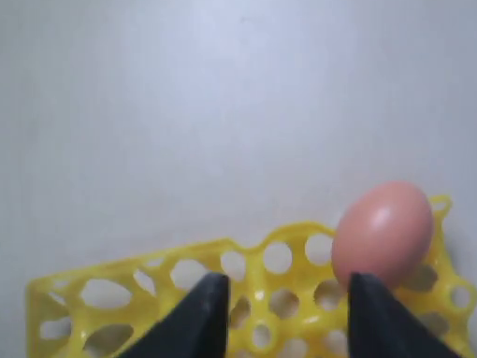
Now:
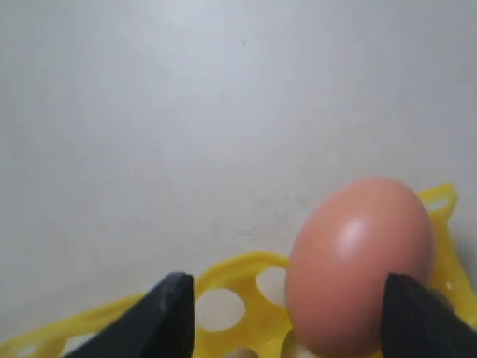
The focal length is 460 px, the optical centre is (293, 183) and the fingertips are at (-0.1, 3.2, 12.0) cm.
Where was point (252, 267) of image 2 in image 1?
[304, 232]
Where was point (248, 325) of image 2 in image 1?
[291, 275]
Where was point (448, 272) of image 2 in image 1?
[437, 253]
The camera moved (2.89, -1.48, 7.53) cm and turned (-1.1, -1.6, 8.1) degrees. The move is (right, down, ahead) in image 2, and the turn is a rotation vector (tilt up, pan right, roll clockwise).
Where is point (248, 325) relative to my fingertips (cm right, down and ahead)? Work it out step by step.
Match in image 1: (291, 275)
Lens distortion: small
With the camera's turn undone = (291, 275) rotated by (1.1, 1.6, -8.1) degrees = (316, 264)
Parallax in x = 316 - 248 = 68 px
Pixels from centre = 316 - 293 = 23 px
Depth = (focal length * move right - pixels from centre * move ahead) / parallax = (460 * 2.89 - 23 * 7.53) / 68 = (1329.4 - 173.19) / 68 = 1156.21 / 68 = 17.0 cm
Right of the camera = (x - centre x) * depth / focal length = (248 - 293) * 17.0 / 460 = -1.7 cm
Down from the camera = (y - centre y) * depth / focal length = (325 - 183) * 17.0 / 460 = 5.2 cm
From the fingertips = (right, down, depth) - fingertips = (-1.7, 5.2, 17.0) - (-0.1, 3.2, 12.0) = (-1.6, 2.0, 5.0) cm
Is that point where the fingertips would close? no
